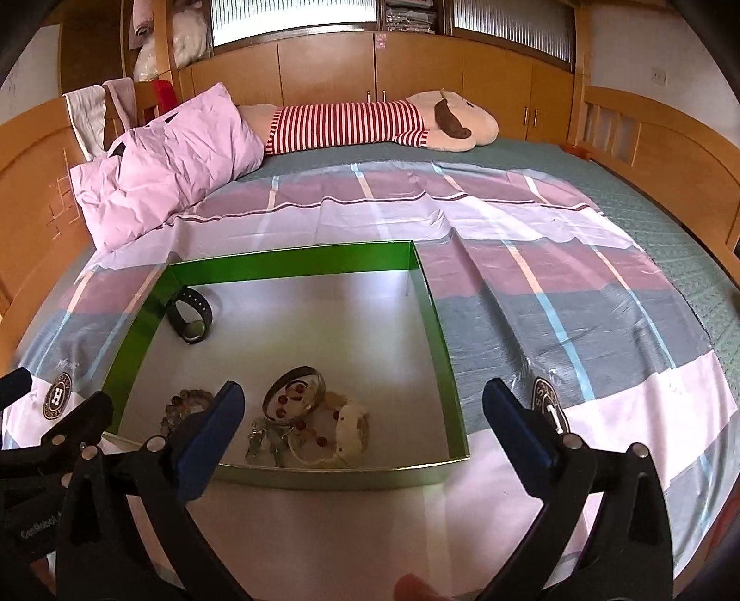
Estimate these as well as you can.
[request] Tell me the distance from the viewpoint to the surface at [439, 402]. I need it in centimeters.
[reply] 21.8 cm
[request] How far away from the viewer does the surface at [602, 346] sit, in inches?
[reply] 9.5 in
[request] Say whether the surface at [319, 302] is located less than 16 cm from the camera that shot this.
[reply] Nope
